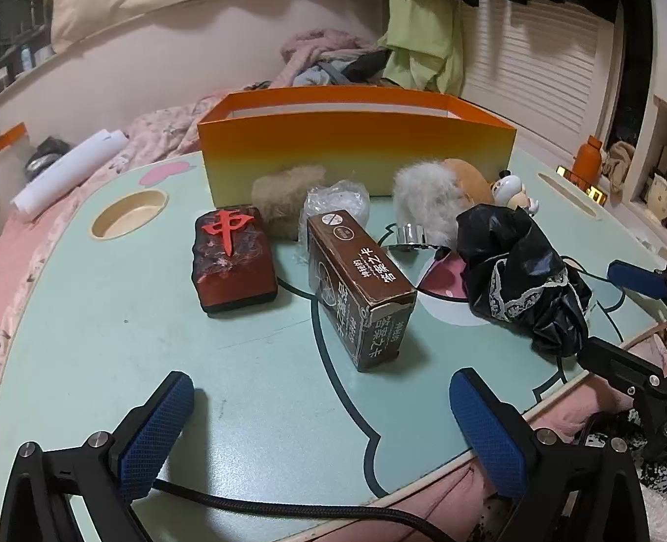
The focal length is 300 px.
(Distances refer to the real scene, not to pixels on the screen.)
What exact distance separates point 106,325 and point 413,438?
16.8 cm

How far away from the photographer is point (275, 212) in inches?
6.99

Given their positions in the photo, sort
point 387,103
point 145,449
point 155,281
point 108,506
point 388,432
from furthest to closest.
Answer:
1. point 387,103
2. point 155,281
3. point 388,432
4. point 145,449
5. point 108,506

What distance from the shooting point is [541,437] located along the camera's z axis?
2.39 inches

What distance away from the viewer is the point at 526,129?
687 millimetres

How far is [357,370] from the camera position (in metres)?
0.12

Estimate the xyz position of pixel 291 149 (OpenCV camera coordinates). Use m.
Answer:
(-0.029, -0.086, 0.200)

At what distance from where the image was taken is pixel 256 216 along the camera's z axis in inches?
6.42

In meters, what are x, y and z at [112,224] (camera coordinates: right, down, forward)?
(-0.194, -0.045, 0.213)

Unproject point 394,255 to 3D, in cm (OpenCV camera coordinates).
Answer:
(3.7, -1.0, 18.3)

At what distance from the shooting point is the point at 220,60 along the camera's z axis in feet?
3.10

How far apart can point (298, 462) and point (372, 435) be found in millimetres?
30

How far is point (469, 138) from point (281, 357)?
215mm

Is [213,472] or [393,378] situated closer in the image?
[213,472]

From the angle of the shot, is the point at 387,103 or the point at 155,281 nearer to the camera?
the point at 155,281

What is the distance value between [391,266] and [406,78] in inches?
40.66

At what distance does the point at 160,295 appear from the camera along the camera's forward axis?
153mm

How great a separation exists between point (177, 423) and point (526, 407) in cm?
14.9

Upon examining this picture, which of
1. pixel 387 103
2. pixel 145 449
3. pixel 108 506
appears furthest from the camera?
pixel 387 103

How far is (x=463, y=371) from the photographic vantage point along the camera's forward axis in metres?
0.10

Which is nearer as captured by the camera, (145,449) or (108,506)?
(108,506)

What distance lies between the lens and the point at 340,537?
7.2cm

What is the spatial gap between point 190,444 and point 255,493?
0.03 meters
